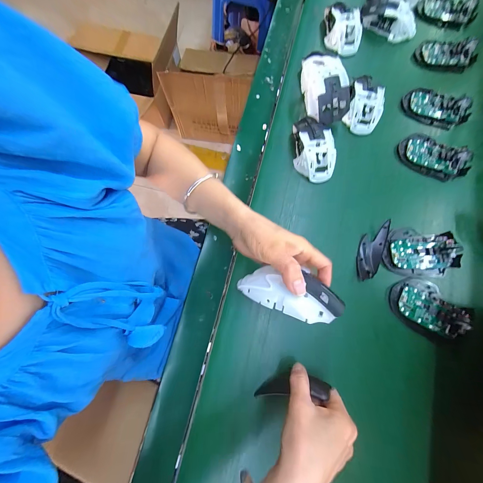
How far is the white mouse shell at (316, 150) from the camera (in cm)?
38.5
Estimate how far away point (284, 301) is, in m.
0.232
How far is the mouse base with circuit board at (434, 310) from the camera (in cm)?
33.0
